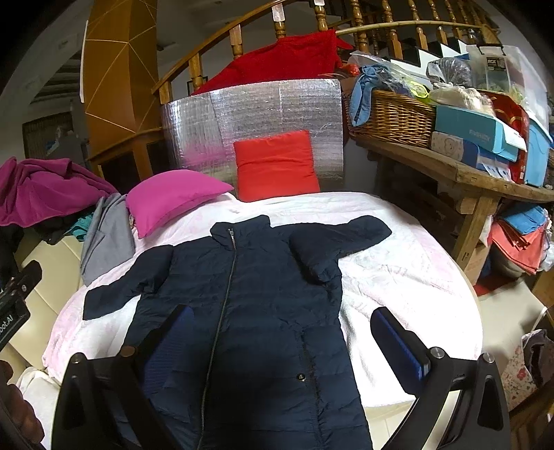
Find the distance between the magenta pillow at (173, 194) and the camera. Answer: 68.0 centimeters
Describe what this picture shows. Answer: A dark padded coat lies on a pale-covered bed in a cluttered room, with pillows behind it, a wooden shelf of boxes to the right, and black gripper jaws in the foreground.
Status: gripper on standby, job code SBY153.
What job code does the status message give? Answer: The job code is SBY153.
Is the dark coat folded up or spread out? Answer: The coat is spread out flat with its sleeves extended.
How much farther from the camera is point (377, 247) than the white blanket at (398, 273)? Answer: 9.6 centimeters
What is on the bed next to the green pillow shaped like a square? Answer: There is no green pillow visible; the square one on the bed is red and sits near a pink pillow.
Guess how far the wooden bench at (450, 170) is from the lens. Answer: 40.8 centimeters
the long navy padded coat at (256, 305) vs the silver foil panel at (256, 114), which is further away Answer: the silver foil panel
